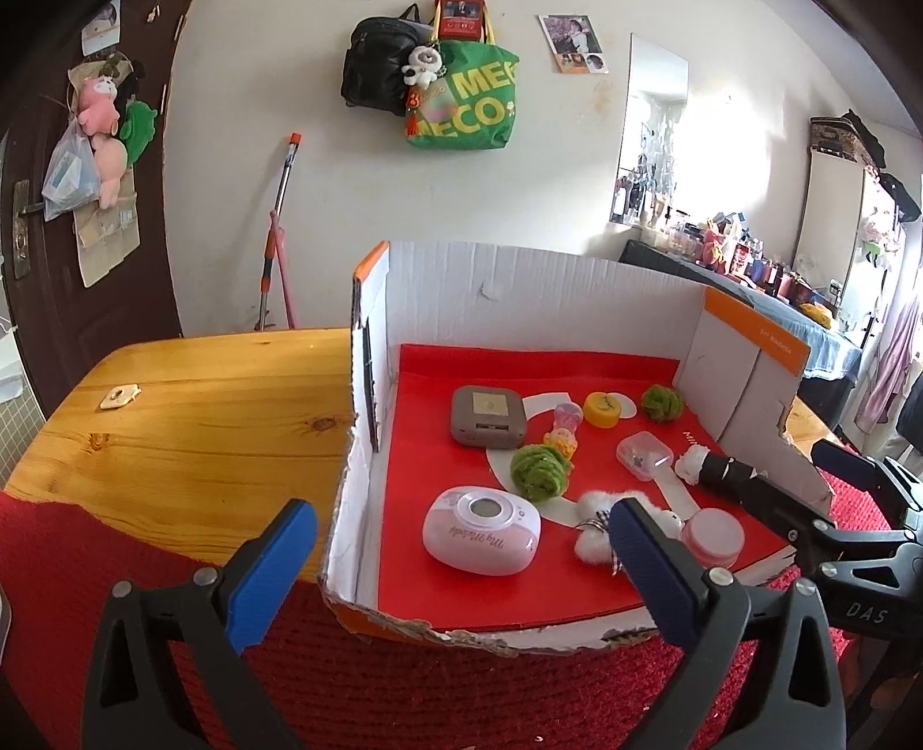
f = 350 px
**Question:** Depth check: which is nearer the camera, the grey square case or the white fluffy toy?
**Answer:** white fluffy toy

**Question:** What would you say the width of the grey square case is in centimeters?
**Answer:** 4.9

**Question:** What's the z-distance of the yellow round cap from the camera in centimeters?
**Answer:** 24.9

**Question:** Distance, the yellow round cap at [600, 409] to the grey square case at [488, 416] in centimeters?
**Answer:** 9.2

